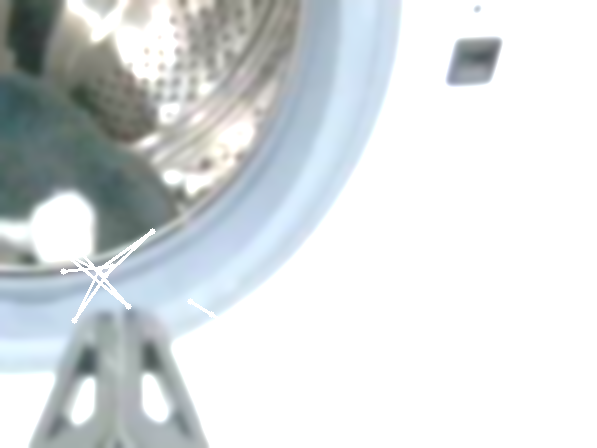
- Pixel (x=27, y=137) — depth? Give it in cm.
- 52.7 centimetres from the camera.
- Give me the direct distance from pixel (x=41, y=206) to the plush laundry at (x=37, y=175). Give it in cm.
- Approximately 2.6 centimetres.
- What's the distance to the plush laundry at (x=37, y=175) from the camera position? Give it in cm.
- I'd say 52.4 centimetres.
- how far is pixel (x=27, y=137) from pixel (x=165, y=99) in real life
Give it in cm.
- Somewhere around 19.7 centimetres.
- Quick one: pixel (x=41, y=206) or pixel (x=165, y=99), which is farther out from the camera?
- Pixel (x=165, y=99) is further.
